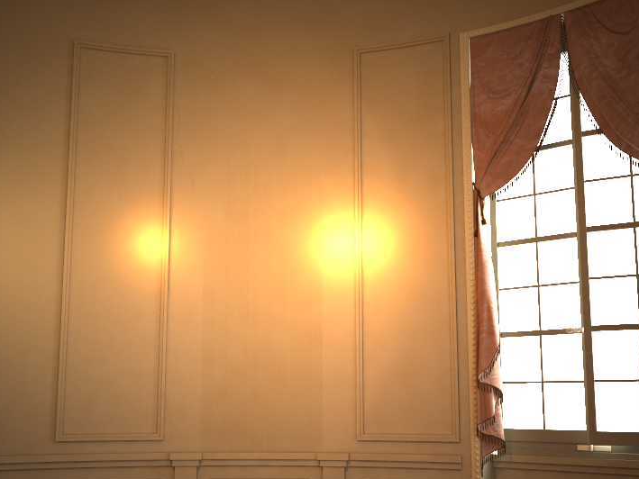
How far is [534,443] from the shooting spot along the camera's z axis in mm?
5102

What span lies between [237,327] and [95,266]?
3.49ft

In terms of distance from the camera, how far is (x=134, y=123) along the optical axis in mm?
5808

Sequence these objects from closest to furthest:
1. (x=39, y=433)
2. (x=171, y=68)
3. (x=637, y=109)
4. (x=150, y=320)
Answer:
(x=637, y=109) < (x=39, y=433) < (x=150, y=320) < (x=171, y=68)

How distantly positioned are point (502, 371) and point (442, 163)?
58.1 inches

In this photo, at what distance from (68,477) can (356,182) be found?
280cm

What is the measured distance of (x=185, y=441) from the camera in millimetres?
5429

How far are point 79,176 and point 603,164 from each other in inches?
138

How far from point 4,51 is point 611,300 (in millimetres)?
4338

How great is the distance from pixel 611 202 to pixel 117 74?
352 centimetres

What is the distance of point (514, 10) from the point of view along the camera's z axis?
5.47m

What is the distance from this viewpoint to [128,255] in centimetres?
561

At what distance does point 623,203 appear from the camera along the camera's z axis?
16.2 ft

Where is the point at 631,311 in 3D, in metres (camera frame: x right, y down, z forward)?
(1.88, 0.44, 4.80)

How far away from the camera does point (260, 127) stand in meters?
5.90

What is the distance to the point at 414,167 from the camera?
561 cm

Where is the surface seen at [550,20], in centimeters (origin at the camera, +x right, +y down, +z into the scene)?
(151, -143, 530)

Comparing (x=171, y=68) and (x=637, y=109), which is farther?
(x=171, y=68)

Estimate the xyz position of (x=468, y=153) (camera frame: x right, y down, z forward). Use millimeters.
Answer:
(1006, -580, 5447)

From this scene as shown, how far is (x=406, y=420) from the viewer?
17.3ft

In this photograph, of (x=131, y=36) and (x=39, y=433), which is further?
(x=131, y=36)

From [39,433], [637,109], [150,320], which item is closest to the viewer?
[637,109]

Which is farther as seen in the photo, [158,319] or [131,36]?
[131,36]
